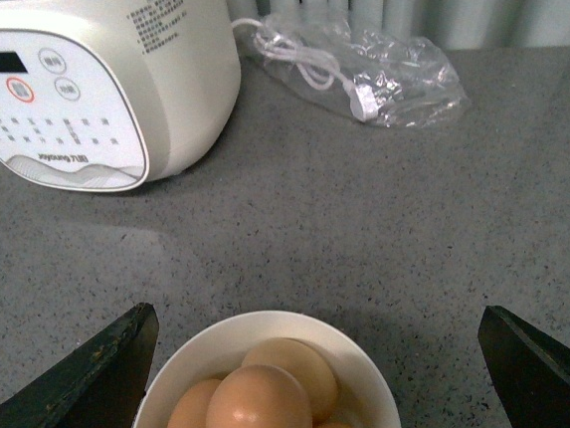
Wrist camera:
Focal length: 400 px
The spot at (78,250) appears at a camera distance of 32 centimeters.
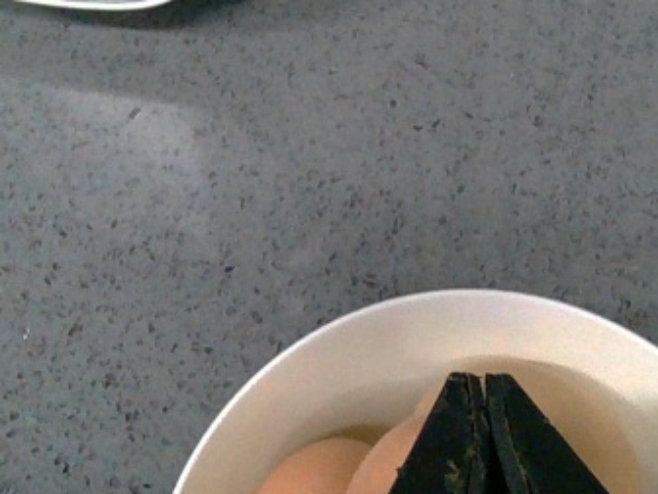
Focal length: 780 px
The spot at (206,285) appears at a camera distance of 24 centimeters.
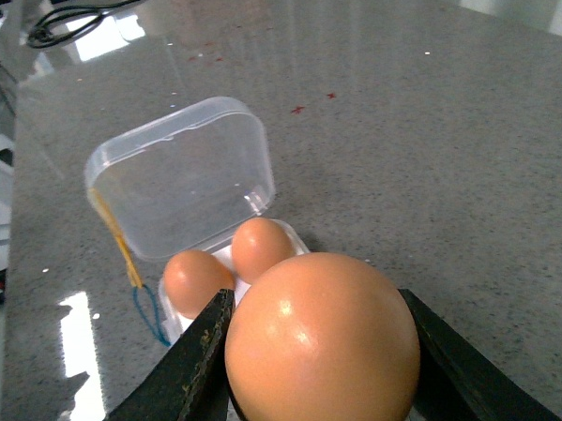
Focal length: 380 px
The spot at (404,359) appears at a camera distance of 7 centimeters.
